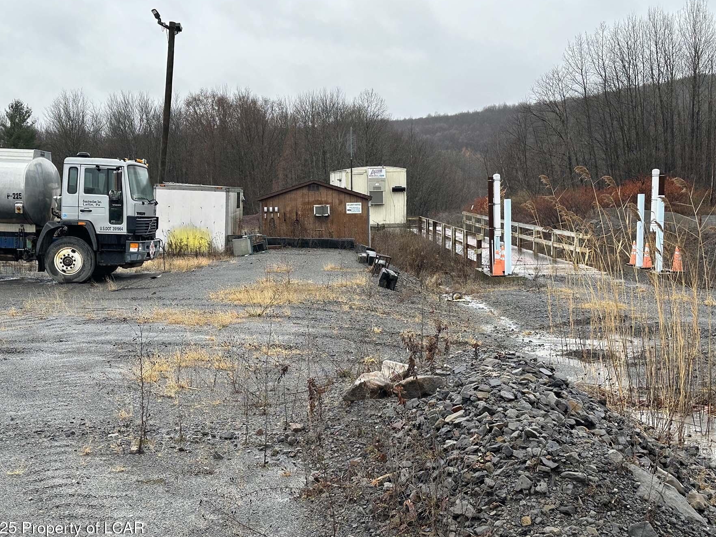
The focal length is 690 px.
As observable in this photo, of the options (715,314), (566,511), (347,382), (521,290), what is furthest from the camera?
(521,290)

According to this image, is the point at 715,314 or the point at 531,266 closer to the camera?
the point at 715,314

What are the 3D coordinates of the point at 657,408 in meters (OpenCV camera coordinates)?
(2.69, 1.26, 6.21)

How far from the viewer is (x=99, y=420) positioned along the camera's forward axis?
6164mm

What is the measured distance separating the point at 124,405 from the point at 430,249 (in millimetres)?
18190

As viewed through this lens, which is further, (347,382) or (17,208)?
(17,208)

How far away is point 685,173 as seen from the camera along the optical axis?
1563 inches

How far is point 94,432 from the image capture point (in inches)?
231

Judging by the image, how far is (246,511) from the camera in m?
4.56

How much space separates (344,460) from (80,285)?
44.4 ft

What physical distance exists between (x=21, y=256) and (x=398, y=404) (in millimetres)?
14398

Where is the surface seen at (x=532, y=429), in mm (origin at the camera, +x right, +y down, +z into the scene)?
(1152, 1065, 4565)

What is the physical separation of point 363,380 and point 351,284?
32.3 ft

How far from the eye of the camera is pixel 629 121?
1667 inches

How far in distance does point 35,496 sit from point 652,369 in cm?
545

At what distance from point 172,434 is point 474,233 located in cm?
1859

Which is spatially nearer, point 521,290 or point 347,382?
point 347,382

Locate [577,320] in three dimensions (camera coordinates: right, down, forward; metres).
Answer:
(3.92, 0.94, 12.34)

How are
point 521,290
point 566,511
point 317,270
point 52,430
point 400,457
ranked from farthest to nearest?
point 317,270
point 521,290
point 52,430
point 400,457
point 566,511

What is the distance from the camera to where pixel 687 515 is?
398 centimetres

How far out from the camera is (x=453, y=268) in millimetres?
20693

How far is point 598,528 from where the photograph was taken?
3719mm

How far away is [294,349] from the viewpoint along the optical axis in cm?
922
